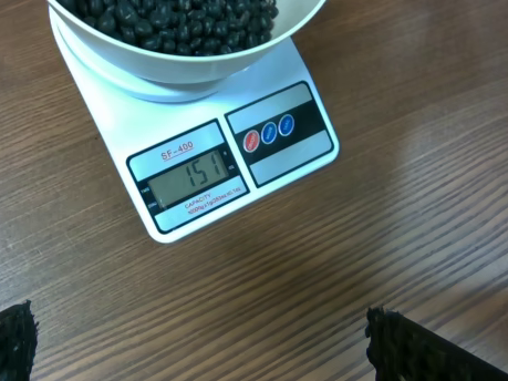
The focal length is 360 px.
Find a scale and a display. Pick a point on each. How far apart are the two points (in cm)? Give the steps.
Scale: at (213, 142), depth ≈ 24.3 cm
Display: at (198, 173), depth ≈ 24.1 cm
Difference in the image plane ≈ 2.3 cm
Depth difference = 24.3 - 24.1 = 0.2 cm
Distance = √(difference in the image plane² + depth difference²) = √(2.3² + 0.2²) = 2.3 cm
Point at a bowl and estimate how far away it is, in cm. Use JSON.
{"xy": [158, 67], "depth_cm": 16.8}
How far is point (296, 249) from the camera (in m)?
0.267
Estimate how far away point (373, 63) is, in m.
0.296
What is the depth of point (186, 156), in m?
0.239
